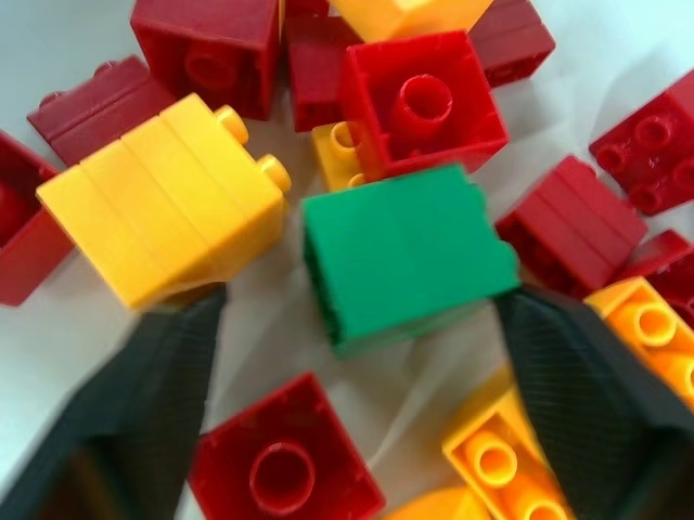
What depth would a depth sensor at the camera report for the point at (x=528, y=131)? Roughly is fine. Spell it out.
fourteen centimetres
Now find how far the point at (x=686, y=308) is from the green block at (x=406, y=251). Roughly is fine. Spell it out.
eight centimetres
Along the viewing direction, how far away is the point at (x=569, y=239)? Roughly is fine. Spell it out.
eleven centimetres
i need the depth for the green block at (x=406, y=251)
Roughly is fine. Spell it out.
nine centimetres
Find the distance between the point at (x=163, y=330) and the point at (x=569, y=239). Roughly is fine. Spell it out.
ten centimetres
